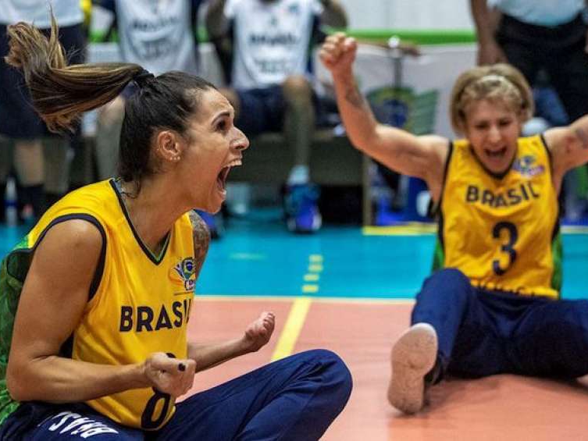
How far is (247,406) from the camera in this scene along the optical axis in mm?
2814

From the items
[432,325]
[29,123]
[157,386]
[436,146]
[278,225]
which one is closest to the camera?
[157,386]

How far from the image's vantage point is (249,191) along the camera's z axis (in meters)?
10.2

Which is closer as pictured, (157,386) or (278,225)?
(157,386)

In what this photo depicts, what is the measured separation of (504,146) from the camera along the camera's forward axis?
4307 mm

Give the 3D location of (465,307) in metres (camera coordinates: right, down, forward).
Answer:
(0.57, 0.29, 4.00)

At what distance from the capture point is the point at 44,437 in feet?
8.27

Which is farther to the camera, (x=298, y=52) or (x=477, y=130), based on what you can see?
(x=298, y=52)

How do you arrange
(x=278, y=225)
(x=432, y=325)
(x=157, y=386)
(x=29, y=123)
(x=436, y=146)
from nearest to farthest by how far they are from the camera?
(x=157, y=386) < (x=432, y=325) < (x=436, y=146) < (x=29, y=123) < (x=278, y=225)

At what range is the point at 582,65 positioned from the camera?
272 inches

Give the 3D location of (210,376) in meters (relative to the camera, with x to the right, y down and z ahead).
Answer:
(-0.29, 0.54, 4.12)

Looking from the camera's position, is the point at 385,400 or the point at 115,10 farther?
the point at 115,10

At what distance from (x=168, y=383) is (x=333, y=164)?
21.0 ft

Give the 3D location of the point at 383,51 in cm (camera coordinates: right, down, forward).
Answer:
(65, -121, 861)

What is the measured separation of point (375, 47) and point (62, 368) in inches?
252

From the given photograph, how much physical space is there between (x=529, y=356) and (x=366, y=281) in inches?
82.1

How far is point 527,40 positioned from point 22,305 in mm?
4965

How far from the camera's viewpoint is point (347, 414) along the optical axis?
3705 mm

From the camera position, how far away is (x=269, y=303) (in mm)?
5511

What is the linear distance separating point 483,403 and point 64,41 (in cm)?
398

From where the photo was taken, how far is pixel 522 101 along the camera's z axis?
433 cm

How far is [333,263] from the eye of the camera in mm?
6790

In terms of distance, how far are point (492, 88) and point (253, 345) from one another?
70.8 inches
